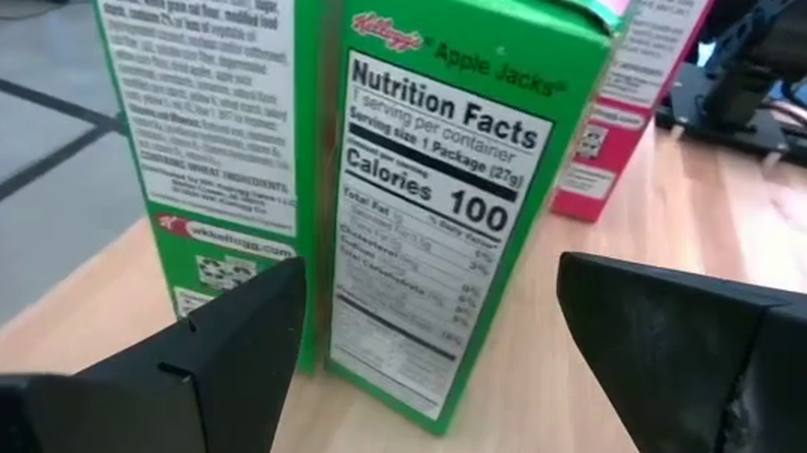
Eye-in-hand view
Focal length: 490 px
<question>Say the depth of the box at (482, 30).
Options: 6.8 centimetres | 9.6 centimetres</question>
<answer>6.8 centimetres</answer>
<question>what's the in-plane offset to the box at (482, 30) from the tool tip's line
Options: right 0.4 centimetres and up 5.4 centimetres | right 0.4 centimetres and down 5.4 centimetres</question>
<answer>right 0.4 centimetres and up 5.4 centimetres</answer>
